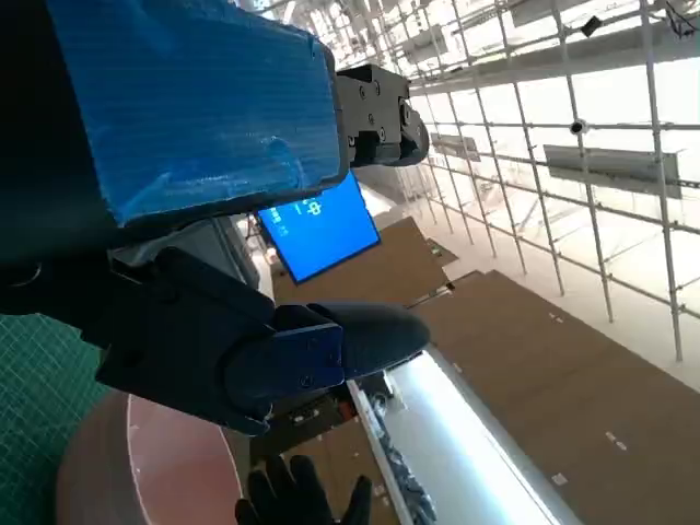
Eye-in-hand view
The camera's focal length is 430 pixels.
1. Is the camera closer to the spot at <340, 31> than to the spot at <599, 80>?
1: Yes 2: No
2: No
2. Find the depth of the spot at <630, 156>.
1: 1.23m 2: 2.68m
2: 2.68m
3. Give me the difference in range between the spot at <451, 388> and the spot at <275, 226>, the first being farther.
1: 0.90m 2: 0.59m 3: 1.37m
3: 1.37m
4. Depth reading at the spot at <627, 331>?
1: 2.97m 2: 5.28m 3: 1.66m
1: 2.97m
